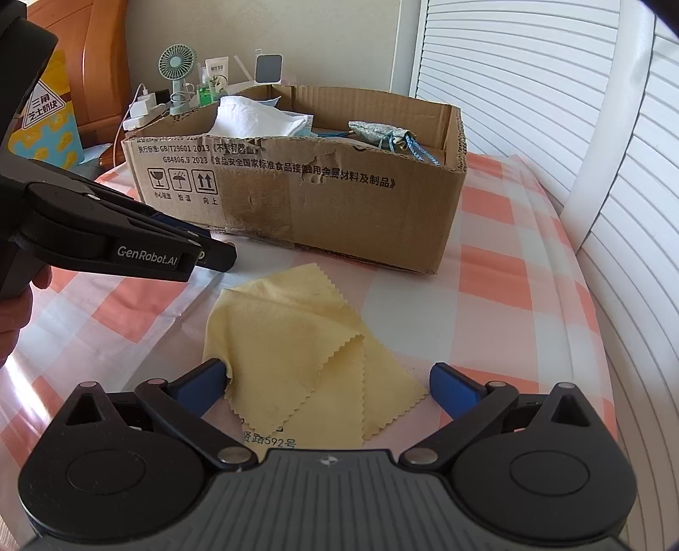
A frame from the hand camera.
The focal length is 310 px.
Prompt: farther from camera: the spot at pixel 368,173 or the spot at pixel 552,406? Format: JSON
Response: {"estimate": "spot at pixel 368,173"}

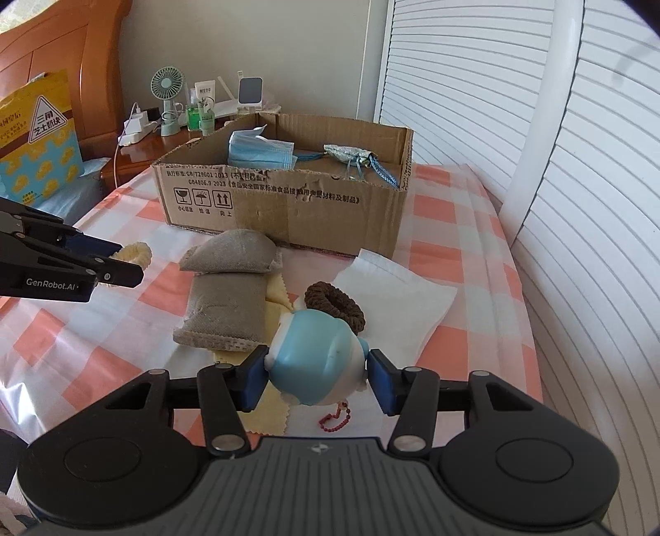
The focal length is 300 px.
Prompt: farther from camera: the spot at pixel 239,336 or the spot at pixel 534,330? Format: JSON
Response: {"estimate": "spot at pixel 534,330"}

